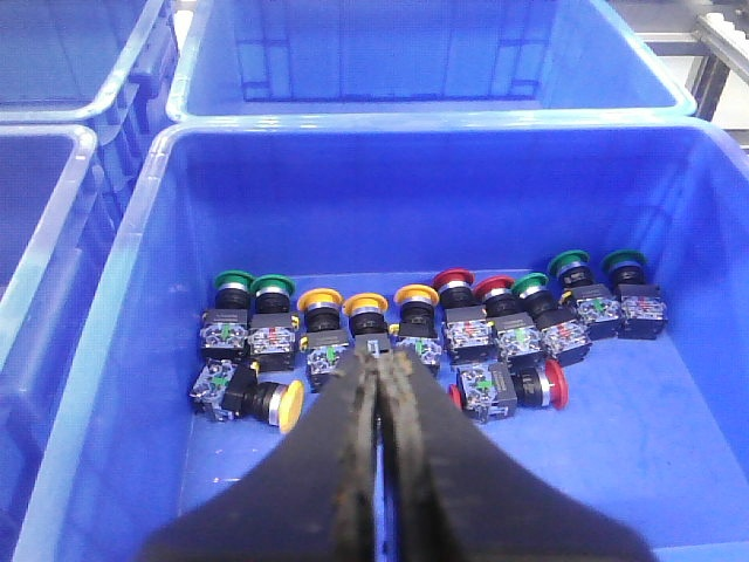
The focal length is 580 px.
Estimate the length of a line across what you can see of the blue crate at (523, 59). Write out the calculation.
Actual span ~ 42.7 cm
Opposite edges: (179, 60), (659, 60)
Apparent span = 659 - 179 = 480 px
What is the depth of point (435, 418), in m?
0.086
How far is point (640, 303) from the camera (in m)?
0.486
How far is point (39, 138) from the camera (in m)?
0.408
